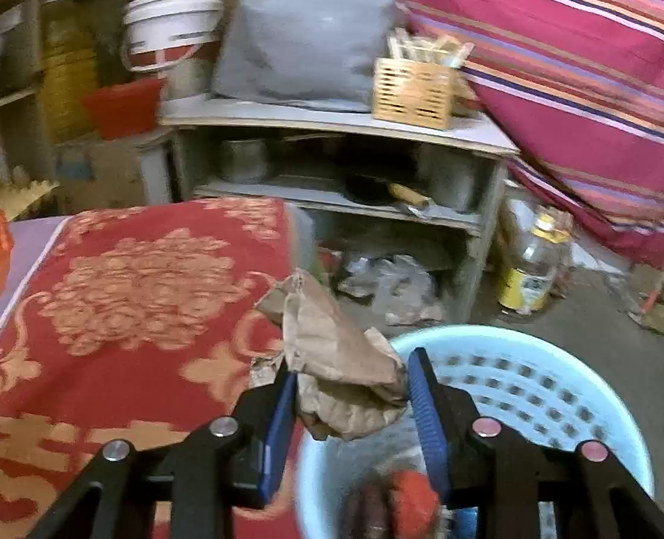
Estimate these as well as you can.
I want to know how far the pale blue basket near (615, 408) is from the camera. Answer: About 211 mm.
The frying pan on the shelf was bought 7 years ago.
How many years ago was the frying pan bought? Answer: The frying pan was bought 7 years ago.
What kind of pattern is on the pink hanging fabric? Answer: Multicoloured stripes
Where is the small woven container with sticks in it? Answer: It is on top of the shelf unit, next to the large grey object.
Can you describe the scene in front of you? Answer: You are in a cluttered room, with two gripper fingers around a crumpled piece of brown paper. Below are a surface covered in patterned cloth and a plastic container with holes in it. Behind them is a shelf unit holding pots and other household items, with a bottle standing on the floor beside it.
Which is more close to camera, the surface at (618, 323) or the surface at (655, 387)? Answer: The surface at (655, 387).
